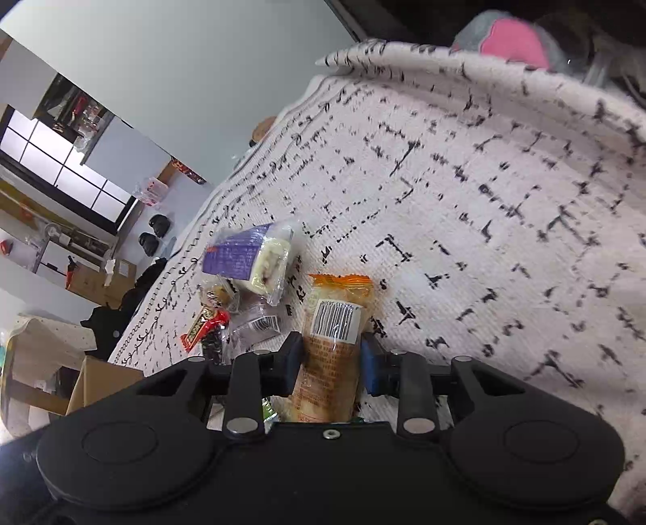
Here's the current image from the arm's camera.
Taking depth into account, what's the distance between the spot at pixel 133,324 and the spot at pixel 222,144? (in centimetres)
95.8cm
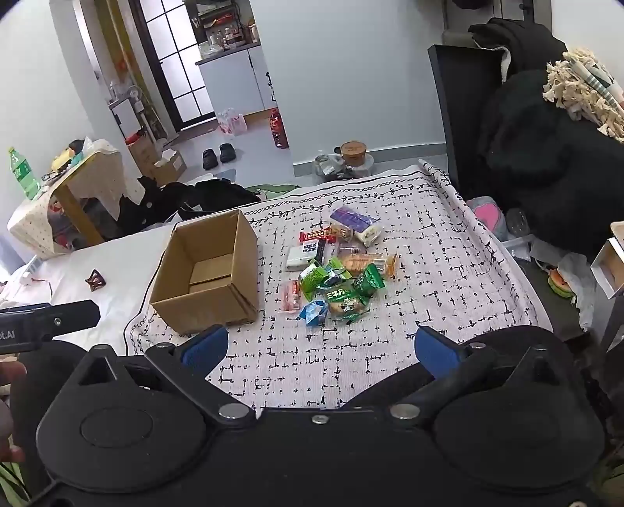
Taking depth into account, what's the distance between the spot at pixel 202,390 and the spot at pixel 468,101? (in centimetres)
56.6cm
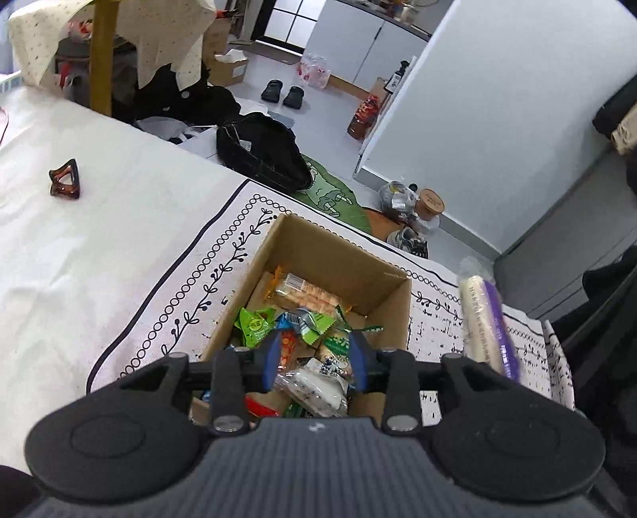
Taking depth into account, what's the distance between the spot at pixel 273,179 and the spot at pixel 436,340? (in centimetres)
74.6cm
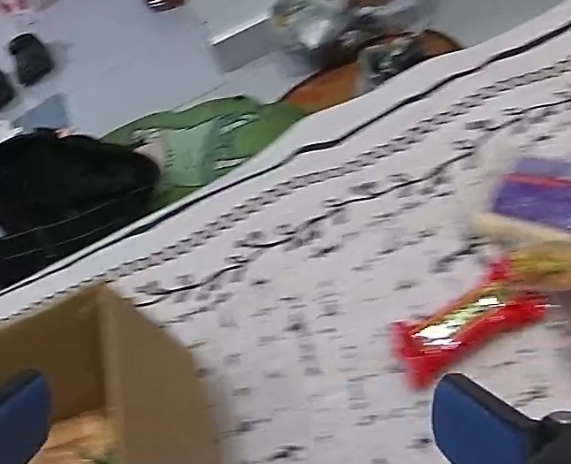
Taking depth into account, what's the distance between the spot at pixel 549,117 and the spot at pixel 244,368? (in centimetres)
20.7cm
